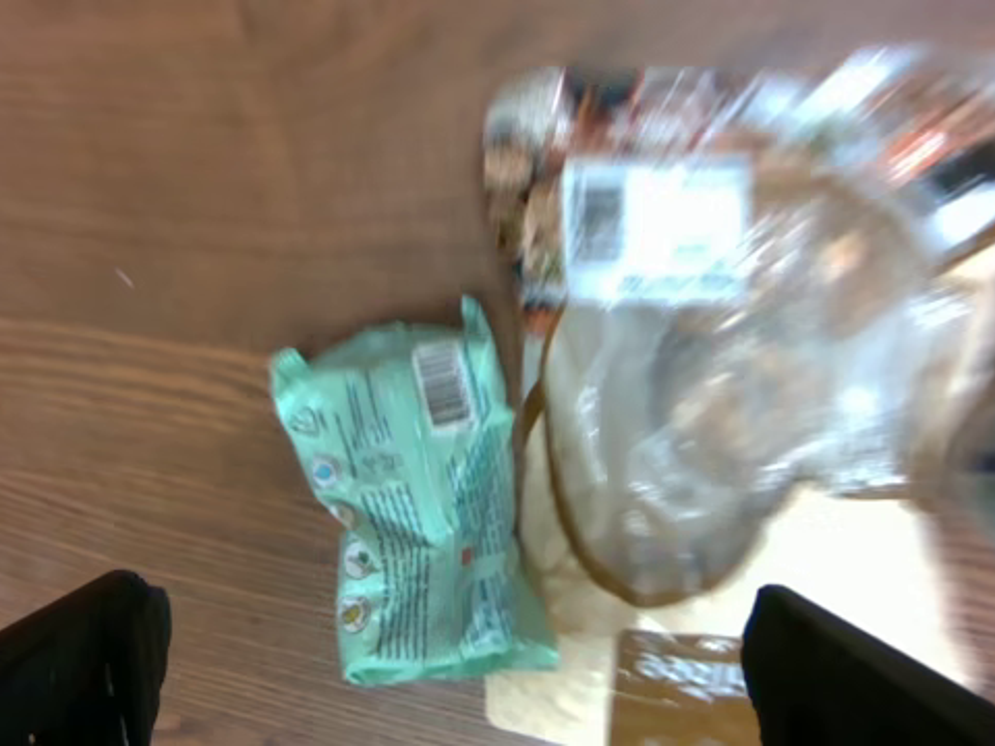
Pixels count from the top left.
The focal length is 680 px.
Prompt: Say how far the tool tip is from the green packet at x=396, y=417.
Response: 12.8cm

Prompt: What is the fingertip distance to the barcode label at x=438, y=359?
Response: 12.9cm

